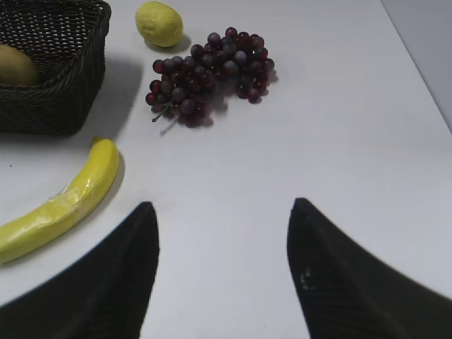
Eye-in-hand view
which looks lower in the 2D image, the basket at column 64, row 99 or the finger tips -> the finger tips
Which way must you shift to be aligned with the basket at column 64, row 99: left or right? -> left
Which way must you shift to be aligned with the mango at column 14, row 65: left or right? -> left
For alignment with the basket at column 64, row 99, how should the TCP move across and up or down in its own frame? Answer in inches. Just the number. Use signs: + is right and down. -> [-6.6, 1.0]
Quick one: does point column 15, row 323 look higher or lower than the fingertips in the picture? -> lower
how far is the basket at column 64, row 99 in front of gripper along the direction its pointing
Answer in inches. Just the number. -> 10.7
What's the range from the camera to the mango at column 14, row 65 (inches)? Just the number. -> 16.6
